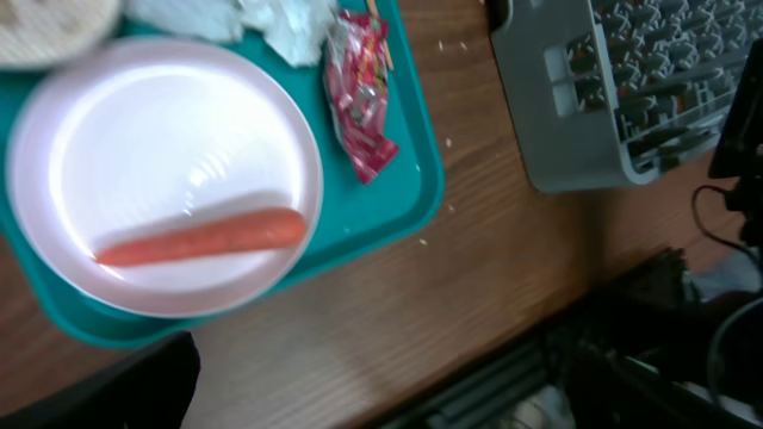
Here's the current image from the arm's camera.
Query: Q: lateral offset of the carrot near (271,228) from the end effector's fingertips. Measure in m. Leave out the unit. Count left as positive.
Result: +0.078
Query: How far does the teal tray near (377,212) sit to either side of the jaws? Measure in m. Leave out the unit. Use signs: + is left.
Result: +0.005
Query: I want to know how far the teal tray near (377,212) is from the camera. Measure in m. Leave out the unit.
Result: 0.335
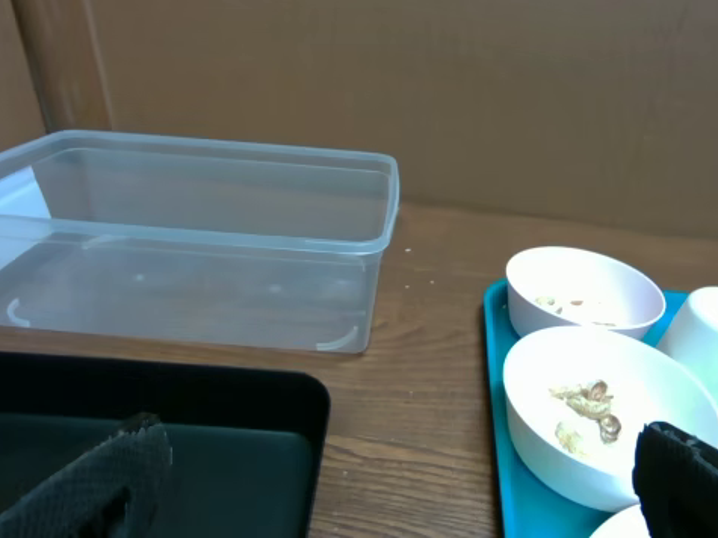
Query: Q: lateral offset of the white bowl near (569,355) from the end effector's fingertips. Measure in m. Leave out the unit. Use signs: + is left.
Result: -0.108
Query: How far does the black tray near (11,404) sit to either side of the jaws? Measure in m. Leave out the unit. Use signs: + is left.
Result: +0.234
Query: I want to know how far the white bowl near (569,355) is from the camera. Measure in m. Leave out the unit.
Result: 0.320
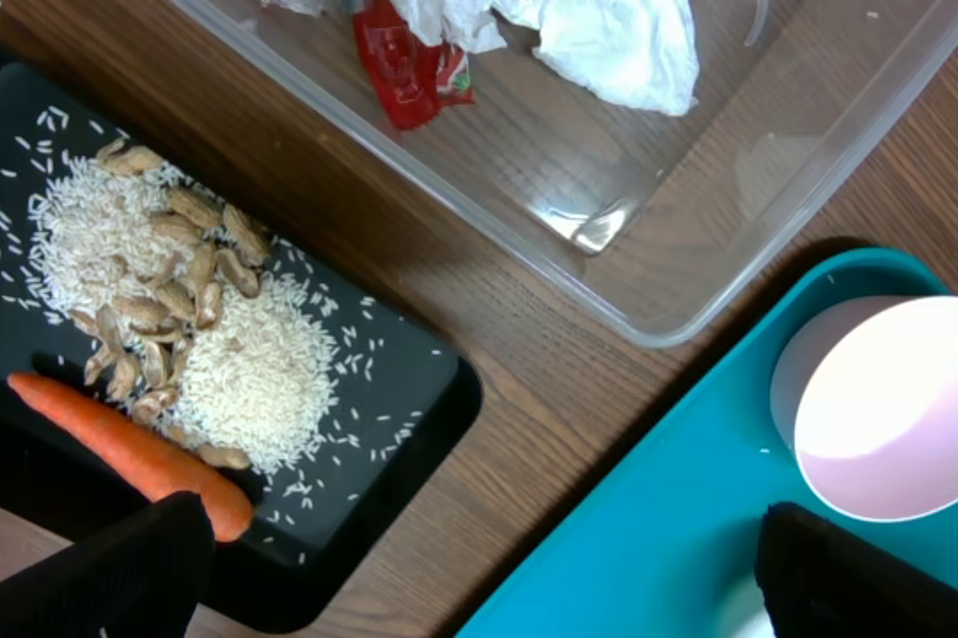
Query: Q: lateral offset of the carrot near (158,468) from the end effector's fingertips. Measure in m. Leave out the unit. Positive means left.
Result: +0.165
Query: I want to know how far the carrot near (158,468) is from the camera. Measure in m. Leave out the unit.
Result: 0.288
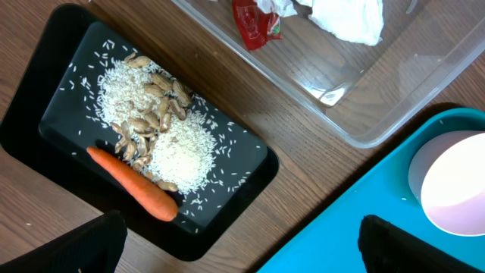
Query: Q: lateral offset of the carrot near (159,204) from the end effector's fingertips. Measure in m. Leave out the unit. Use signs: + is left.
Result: +0.104
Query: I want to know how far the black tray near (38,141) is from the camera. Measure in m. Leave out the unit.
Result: 0.299
